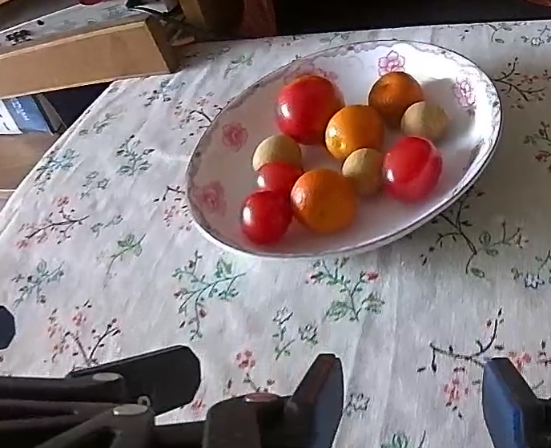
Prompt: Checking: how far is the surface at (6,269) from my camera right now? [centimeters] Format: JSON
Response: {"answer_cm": 40.5}

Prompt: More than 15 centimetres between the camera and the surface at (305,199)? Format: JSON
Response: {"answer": true}

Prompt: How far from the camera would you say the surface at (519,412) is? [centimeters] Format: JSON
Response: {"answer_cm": 9.5}

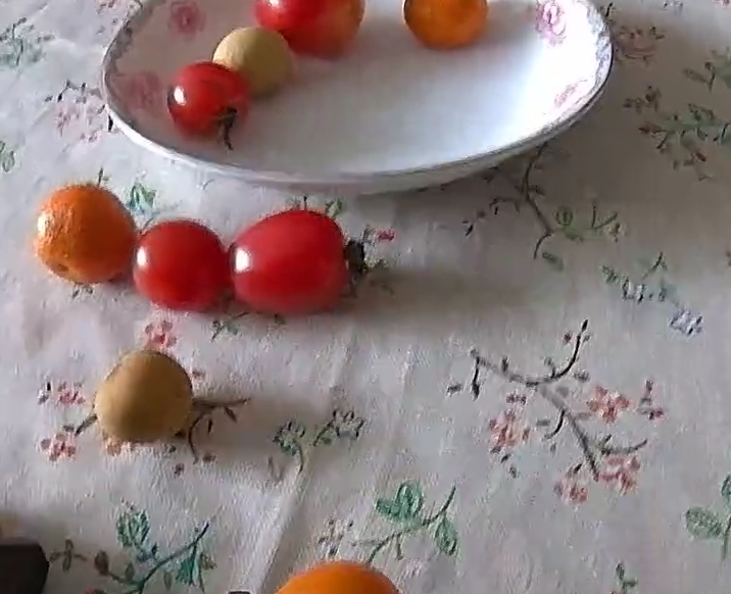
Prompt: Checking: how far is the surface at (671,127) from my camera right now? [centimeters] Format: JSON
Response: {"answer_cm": 27.5}

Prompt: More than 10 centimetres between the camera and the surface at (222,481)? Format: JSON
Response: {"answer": true}

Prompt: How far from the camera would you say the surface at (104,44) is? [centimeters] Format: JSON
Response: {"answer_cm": 33.8}

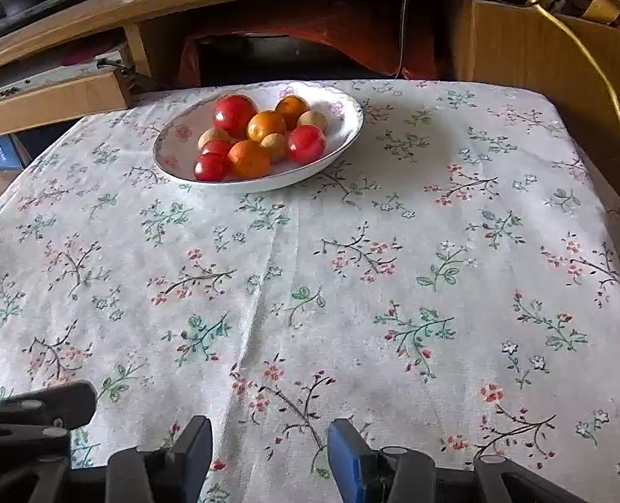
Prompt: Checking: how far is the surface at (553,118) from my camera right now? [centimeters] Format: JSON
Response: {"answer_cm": 40.2}

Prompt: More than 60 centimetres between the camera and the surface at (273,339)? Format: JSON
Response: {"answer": false}

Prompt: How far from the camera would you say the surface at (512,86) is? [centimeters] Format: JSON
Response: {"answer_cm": 46.5}

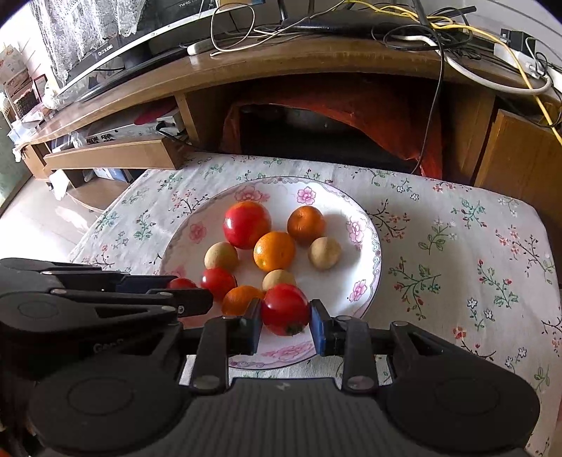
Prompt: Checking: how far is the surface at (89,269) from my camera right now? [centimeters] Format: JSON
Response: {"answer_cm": 14.6}

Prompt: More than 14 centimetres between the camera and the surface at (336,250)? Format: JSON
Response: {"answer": true}

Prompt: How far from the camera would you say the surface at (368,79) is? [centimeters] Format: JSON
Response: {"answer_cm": 33.3}

